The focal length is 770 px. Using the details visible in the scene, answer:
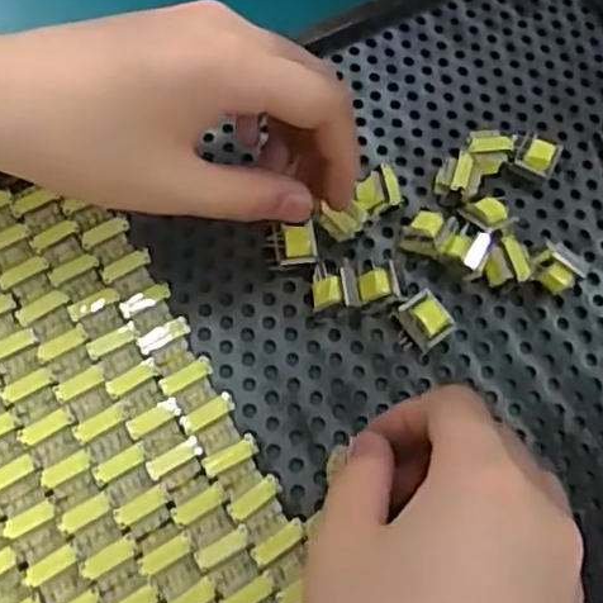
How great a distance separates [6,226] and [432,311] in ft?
0.563

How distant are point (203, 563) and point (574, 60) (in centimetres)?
28.5

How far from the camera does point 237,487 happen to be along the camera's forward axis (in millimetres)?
280

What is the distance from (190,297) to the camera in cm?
31.6

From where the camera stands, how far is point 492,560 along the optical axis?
8.31 inches

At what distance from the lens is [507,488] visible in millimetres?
221

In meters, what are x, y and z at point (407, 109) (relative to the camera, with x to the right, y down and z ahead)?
(0.049, -0.090, 0.358)

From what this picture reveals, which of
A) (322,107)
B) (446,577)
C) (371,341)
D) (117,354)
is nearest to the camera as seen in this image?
(446,577)

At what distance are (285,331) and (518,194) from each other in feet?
0.403

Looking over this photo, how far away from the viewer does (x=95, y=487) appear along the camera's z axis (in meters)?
0.274

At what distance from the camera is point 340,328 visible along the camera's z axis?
32.0 centimetres

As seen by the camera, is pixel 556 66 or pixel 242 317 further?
pixel 556 66

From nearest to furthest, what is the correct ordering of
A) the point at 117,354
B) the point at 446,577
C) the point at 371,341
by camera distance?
the point at 446,577 → the point at 117,354 → the point at 371,341

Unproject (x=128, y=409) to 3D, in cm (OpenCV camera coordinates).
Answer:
(-6.3, 3.9, 28.4)

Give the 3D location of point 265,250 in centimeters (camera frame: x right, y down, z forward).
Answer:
(-1.5, -2.2, 32.7)

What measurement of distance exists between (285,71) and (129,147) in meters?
0.057

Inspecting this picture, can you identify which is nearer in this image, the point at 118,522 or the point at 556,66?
the point at 118,522

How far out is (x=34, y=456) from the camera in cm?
27.4

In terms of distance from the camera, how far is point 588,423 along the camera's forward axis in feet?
1.049

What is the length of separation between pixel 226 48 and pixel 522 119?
178 millimetres

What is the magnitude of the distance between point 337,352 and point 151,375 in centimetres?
7.6

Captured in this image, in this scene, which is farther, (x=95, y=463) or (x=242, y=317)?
(x=242, y=317)

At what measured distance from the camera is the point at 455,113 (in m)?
0.361
